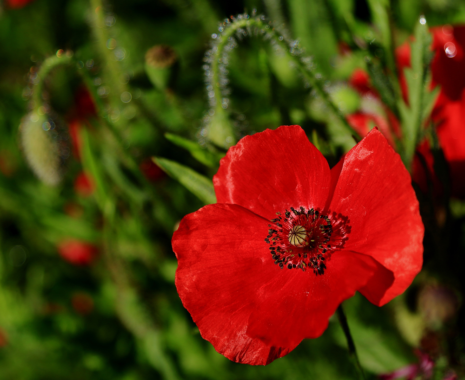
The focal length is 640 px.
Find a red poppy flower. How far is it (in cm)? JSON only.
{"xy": [295, 242], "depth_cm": 16.1}
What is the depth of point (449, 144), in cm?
19.0
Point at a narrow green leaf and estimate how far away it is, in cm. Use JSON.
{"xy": [416, 91], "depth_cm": 17.7}
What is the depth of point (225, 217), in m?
0.16
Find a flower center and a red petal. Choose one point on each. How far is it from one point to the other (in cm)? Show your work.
Flower center: at (302, 240), depth ≈ 16.1 cm
Red petal: at (256, 285), depth ≈ 15.9 cm
Gap across the image ≈ 1.6 cm
Depth gap = 16.1 − 15.9 = 0.2 cm
Straight-line distance = √(gap across the image² + depth gap²) = √(1.6² + 0.2²) = 1.6 cm
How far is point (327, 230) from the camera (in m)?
0.16
